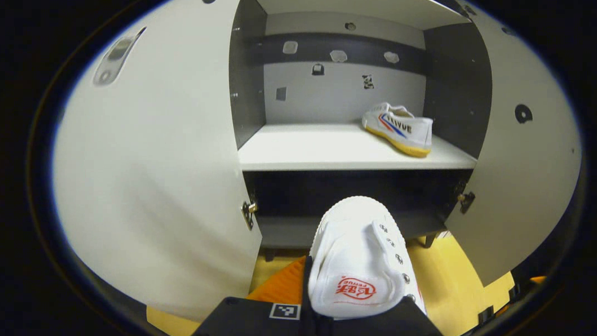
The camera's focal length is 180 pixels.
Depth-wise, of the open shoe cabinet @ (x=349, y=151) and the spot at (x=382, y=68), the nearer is the open shoe cabinet @ (x=349, y=151).
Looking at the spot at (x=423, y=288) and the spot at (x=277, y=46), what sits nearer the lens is the spot at (x=423, y=288).
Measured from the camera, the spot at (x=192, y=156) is 0.153 metres away.
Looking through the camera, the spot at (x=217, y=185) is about 0.201 metres away.
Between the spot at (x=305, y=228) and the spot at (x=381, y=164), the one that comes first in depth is the spot at (x=381, y=164).
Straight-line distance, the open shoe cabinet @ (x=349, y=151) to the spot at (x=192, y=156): 0.229 metres.
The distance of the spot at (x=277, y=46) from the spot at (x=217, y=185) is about 0.453 metres.
